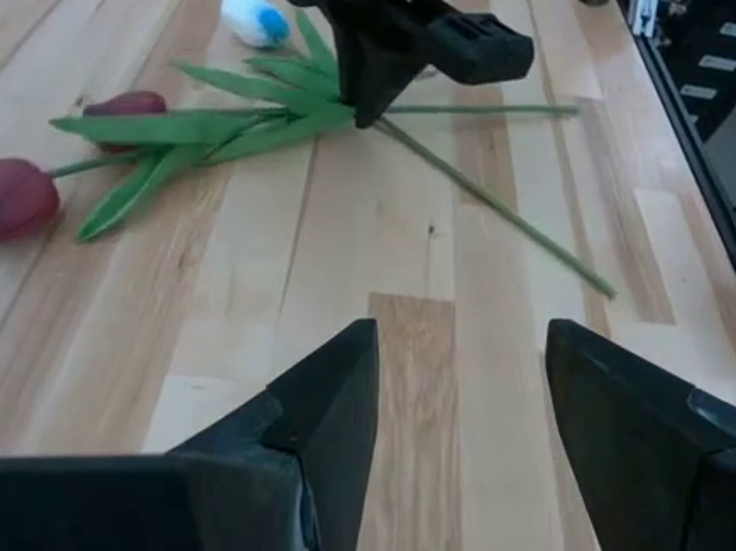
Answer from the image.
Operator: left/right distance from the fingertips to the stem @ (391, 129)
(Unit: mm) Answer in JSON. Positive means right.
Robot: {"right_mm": -26}
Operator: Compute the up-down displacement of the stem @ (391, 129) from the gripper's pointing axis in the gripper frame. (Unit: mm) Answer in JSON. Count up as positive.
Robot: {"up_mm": 6}
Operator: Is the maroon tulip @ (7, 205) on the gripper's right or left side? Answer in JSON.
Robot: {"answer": "left"}
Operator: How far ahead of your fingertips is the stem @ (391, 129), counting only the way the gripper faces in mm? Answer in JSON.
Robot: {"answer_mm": 285}
